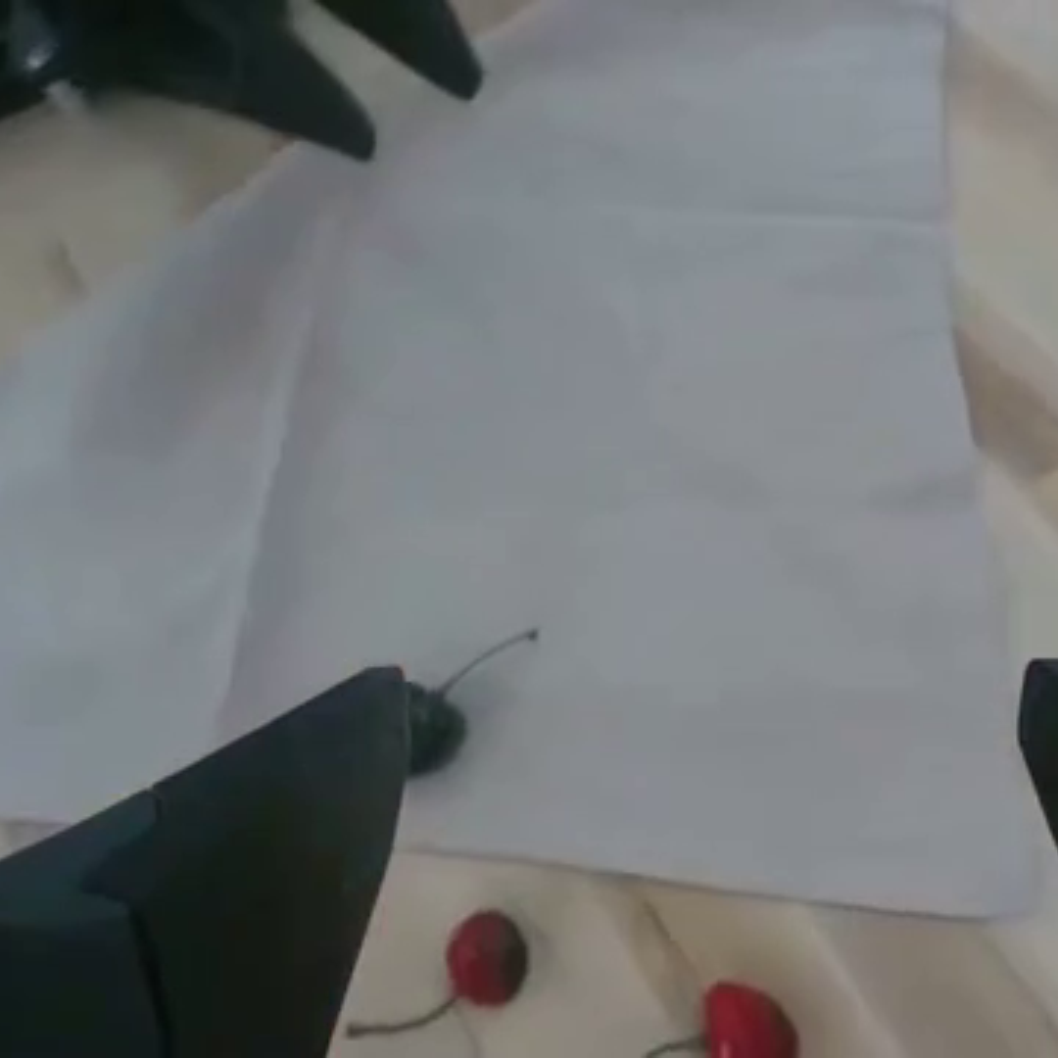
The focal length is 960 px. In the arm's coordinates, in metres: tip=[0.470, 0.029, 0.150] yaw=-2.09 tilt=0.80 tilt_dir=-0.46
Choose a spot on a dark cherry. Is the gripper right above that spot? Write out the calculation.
Dark cherry: pixel (430, 733)
Spot straight below the gripper: (703, 862)
Gap right in the image ≈ -0.075 m
Gap up in the image ≈ 0.033 m
Image right, in the arm's axes = (cos(yaw), sin(yaw)) = (cos(-2.09), sin(-2.09)) = (-0.496, -0.868)
Image up, in the arm's axes = (-sin(yaw), cos(yaw)) = (0.868, -0.496)
Move = gap right × image right + gap up × image up = -0.075 × (-0.496, -0.868) + 0.033 × (0.868, -0.496) = (0.066, 0.049) m
Target = tip + move = (0.470, 0.029) + (0.066, 0.049) = (0.536, 0.078) m
Distance to move = √(0.066² + 0.049²) = 0.082 m
Lined up (within 0.02 m)? 0.082 ≥ 0.02, so no
